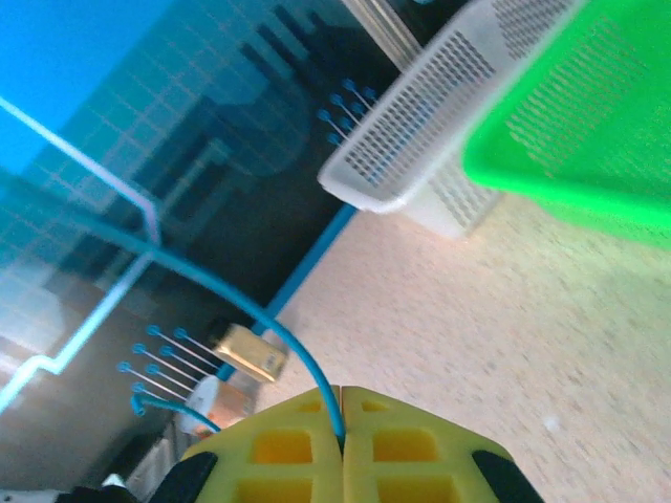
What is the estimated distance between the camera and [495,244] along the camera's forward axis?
0.400 metres

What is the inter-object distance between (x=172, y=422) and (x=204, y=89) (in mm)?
551

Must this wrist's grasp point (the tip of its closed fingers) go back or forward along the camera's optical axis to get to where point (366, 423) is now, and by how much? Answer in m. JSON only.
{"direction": "back", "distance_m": 0.021}

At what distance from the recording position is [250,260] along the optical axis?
2.327 feet

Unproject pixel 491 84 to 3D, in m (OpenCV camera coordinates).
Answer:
(0.224, -0.250, 0.593)

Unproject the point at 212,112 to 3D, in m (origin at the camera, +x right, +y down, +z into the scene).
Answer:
(-0.197, -0.226, 0.646)

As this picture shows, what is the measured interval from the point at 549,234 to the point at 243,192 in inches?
18.99

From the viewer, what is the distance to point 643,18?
0.350m

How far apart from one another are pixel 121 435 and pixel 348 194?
0.558 meters

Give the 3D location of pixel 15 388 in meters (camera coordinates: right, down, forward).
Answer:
(-0.473, 0.195, 0.597)

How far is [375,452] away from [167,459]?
671 mm

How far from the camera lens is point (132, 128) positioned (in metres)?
0.605

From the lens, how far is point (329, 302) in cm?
56.2

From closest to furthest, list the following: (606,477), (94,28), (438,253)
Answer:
(606,477) → (438,253) → (94,28)

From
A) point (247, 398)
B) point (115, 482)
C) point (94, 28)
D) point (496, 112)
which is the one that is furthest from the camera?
point (115, 482)

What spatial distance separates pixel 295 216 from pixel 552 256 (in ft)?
1.538

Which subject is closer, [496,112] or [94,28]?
[496,112]

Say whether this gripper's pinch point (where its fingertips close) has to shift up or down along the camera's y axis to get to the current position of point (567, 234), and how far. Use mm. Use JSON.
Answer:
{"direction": "up", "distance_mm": 53}

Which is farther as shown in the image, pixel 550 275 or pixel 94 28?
pixel 94 28

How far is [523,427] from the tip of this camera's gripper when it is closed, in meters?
0.232

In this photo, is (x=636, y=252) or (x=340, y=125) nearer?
(x=636, y=252)

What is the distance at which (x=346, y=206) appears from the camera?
0.756 metres

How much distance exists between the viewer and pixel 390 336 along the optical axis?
0.428 metres

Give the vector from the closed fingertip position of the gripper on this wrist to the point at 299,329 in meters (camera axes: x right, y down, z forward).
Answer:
(-0.054, 0.069, 0.485)

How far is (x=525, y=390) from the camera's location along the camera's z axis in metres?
0.287

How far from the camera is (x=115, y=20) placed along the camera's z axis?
576 mm

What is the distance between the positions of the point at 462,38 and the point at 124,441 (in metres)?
0.822
